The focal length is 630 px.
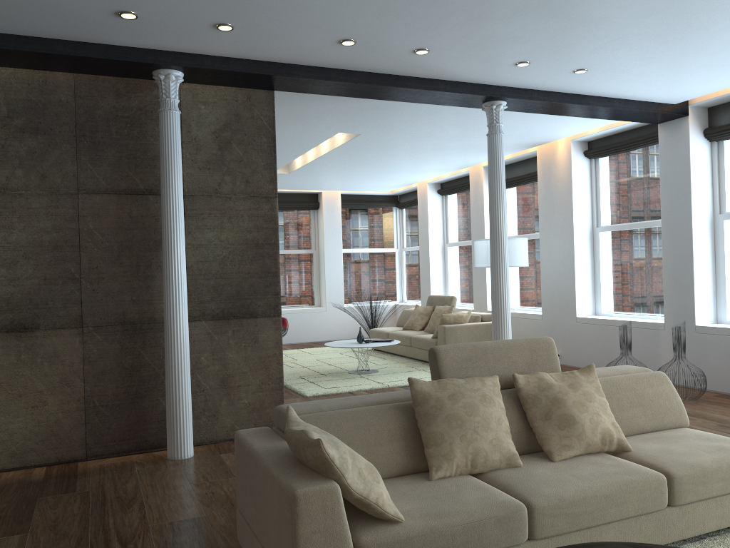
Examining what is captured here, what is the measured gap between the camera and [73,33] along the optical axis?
13.8ft

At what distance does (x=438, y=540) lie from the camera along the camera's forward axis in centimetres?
241

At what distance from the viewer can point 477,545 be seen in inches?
97.7

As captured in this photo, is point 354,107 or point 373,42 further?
point 354,107

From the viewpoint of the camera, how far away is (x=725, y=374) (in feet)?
21.0

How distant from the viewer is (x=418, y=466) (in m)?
2.97

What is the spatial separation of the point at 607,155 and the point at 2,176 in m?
6.82

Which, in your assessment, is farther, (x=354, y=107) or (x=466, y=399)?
(x=354, y=107)

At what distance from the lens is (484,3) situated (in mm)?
3954

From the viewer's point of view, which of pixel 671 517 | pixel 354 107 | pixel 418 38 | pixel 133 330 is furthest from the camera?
pixel 354 107

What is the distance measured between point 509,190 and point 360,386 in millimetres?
4532

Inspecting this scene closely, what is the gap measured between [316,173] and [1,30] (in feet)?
20.9

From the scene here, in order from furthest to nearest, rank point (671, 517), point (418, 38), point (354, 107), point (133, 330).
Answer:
point (354, 107) → point (133, 330) → point (418, 38) → point (671, 517)

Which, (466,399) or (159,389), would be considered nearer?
(466,399)

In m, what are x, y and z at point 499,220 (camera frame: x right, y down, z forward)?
(1.25, -0.50, 5.87)

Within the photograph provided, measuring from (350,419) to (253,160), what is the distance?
294cm

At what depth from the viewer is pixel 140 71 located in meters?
4.72

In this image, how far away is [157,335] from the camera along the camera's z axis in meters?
4.95

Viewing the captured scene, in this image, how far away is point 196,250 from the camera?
5.07 meters

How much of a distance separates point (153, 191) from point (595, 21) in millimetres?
3454

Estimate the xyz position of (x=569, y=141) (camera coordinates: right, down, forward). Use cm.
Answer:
(270, -175, 836)

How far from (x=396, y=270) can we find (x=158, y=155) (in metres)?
9.06

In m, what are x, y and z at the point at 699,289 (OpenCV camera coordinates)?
(3.56, 0.16, 6.72)
